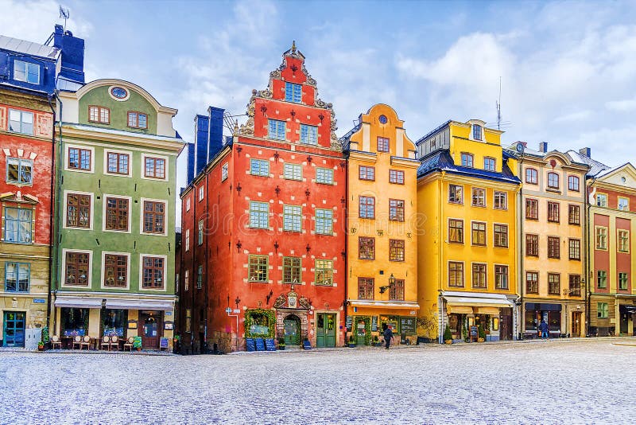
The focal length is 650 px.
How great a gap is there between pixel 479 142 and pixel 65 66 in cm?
3020

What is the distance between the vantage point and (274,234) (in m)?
40.9

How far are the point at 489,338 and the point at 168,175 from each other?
2517 cm

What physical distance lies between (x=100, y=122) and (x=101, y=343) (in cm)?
1284

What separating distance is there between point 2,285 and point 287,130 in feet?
62.1

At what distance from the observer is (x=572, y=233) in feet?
172

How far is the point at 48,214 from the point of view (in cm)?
3656

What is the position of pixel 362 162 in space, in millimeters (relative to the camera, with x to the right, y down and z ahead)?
(3009, -3388, 44312)

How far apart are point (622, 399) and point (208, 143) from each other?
37255 mm

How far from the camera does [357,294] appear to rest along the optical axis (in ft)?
141

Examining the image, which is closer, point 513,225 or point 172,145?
point 172,145

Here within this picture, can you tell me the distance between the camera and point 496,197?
4894cm

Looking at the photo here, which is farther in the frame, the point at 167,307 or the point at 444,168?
the point at 444,168

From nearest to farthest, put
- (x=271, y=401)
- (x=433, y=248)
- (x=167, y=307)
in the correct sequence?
(x=271, y=401) < (x=167, y=307) < (x=433, y=248)

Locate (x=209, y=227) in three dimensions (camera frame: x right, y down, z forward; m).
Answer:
(-7.58, 1.03, 45.38)

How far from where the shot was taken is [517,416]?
15.2 meters

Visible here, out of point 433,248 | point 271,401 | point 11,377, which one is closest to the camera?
point 271,401

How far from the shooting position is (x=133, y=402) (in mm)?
16453

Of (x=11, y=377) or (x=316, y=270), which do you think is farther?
(x=316, y=270)

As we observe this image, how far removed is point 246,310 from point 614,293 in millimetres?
32649

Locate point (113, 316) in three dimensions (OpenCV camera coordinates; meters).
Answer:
(-11.82, 5.99, 37.53)

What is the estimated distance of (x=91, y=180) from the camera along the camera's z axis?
37938mm

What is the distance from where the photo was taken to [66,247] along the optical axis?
3684 centimetres
